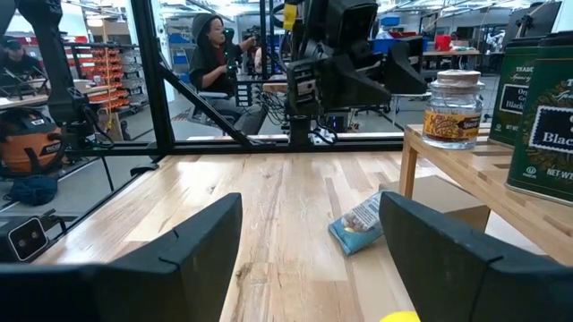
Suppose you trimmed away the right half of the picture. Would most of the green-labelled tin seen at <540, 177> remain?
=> no
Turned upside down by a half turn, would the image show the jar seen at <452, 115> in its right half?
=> no
